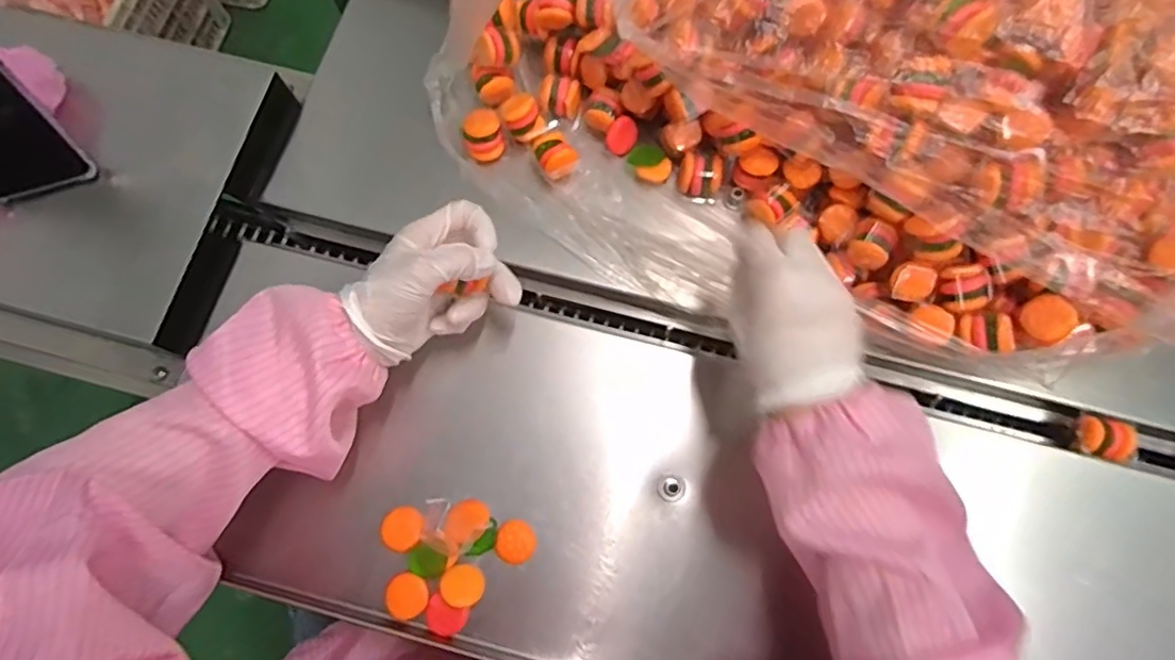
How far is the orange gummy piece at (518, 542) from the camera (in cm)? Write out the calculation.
Endpoints: (515, 519), (515, 565)
Physical size ≈ 3.2 cm
Size in pixels = 565 - 519 = 46 px
Focal length ≈ 620 px
Depth = focal length * physical size / size in pixels = 620 * 3.2 / 46 = 43.1 cm
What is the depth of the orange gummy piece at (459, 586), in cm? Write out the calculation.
Endpoints: (438, 585), (485, 585)
Physical size ≈ 3.1 cm
Size in pixels = 485 - 438 = 47 px
Depth = focal length * physical size / size in pixels = 620 * 3.1 / 47 = 40.9 cm
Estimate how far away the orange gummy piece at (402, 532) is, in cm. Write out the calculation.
Endpoints: (402, 505), (402, 553)
Physical size ≈ 3.3 cm
Size in pixels = 553 - 505 = 48 px
Depth = focal length * physical size / size in pixels = 620 * 3.3 / 48 = 42.6 cm
